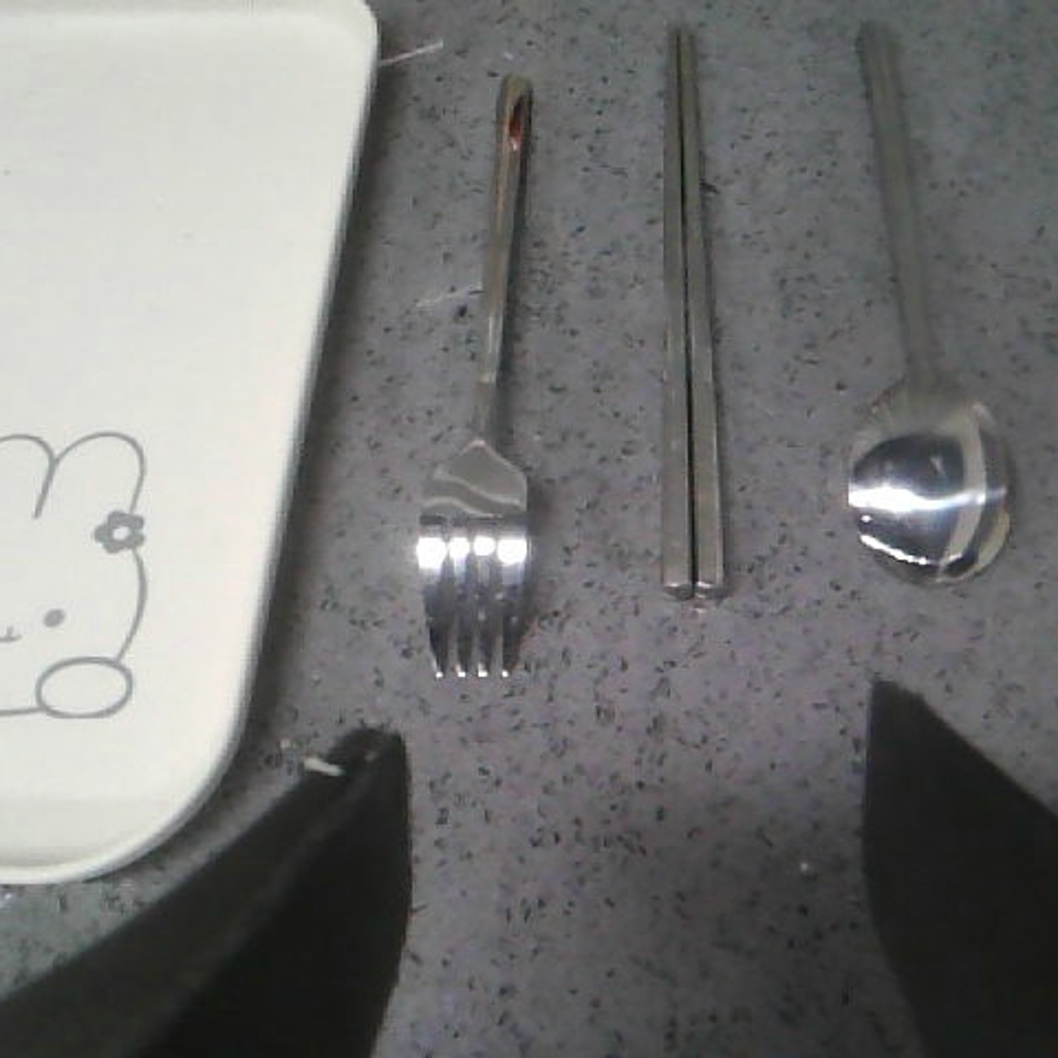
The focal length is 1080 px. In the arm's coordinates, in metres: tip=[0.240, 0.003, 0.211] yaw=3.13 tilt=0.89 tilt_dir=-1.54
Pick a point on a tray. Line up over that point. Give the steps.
Tray: at (139, 170)
Spot straight below the gripper: (684, 951)
Gap right in the image ≈ -0.143 m
Gap up in the image ≈ 0.208 m
Image right, in the arm's axes = (cos(yaw), sin(yaw)) = (cos(3.13), sin(3.13)) = (-1.000, 0.012)
Image up, in the arm's axes = (-sin(yaw), cos(yaw)) = (-0.012, -1.000)
Move = gap right * image right + gap up * image up = -0.143 * (-1.000, 0.012) + 0.208 * (-0.012, -1.000) = (0.141, -0.210) m
Goal = tip + move = (0.240, 0.003) + (0.141, -0.210) = (0.381, -0.207) m
Length of the move = sqrt(0.141^2 + (-0.210)^2) = 0.253 m
Lined up before moving (within 0.02 m)? 0.253 >= 0.02, so no
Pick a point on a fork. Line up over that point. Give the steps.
Fork: at (474, 538)
Spot straight below the gripper: (684, 951)
Gap right in the image ≈ -0.042 m
Gap up in the image ≈ 0.085 m
Image right, in the arm's axes = (cos(yaw), sin(yaw)) = (cos(3.13), sin(3.13)) = (-1.000, 0.012)
Image up, in the arm's axes = (-sin(yaw), cos(yaw)) = (-0.012, -1.000)
Move = gap right * image right + gap up * image up = -0.042 * (-1.000, 0.012) + 0.085 * (-0.012, -1.000) = (0.041, -0.086) m
Goal = tip + move = (0.240, 0.003) + (0.041, -0.086) = (0.281, -0.083) m
Length of the move = sqrt(0.041^2 + (-0.086)^2) = 0.095 m
Lined up before moving (within 0.02 m)? 0.095 >= 0.02, so no
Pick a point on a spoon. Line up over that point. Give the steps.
Spoon: at (929, 461)
Spot straight below the gripper: (684, 951)
Gap right in the image ≈ 0.062 m
Gap up in the image ≈ 0.104 m
Image right, in the arm's axes = (cos(yaw), sin(yaw)) = (cos(3.13), sin(3.13)) = (-1.000, 0.012)
Image up, in the arm's axes = (-sin(yaw), cos(yaw)) = (-0.012, -1.000)
Move = gap right * image right + gap up * image up = 0.062 * (-1.000, 0.012) + 0.104 * (-0.012, -1.000) = (-0.063, -0.103) m
Goal = tip + move = (0.240, 0.003) + (-0.063, -0.103) = (0.177, -0.100) m
Length of the move = sqrt((-0.063)^2 + (-0.103)^2) = 0.121 m
Lined up before moving (within 0.02 m)? 0.121 >= 0.02, so no
